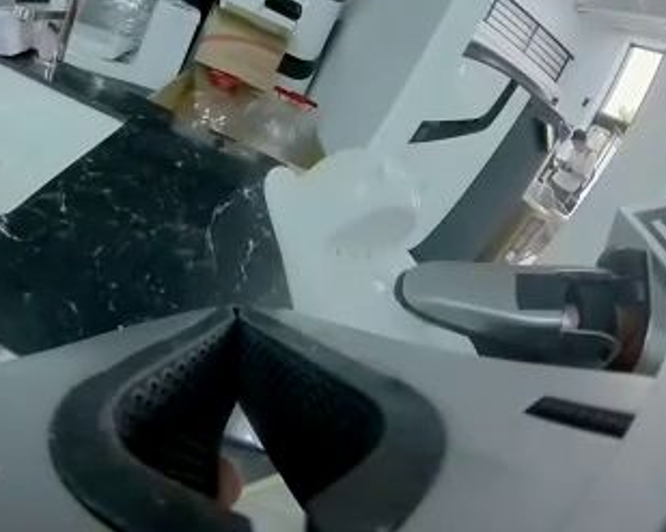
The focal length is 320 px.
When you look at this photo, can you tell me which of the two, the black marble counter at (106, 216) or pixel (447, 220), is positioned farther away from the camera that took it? pixel (447, 220)
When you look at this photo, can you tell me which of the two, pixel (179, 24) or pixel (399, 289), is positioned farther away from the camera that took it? pixel (179, 24)
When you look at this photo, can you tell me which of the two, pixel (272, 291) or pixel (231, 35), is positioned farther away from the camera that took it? pixel (231, 35)
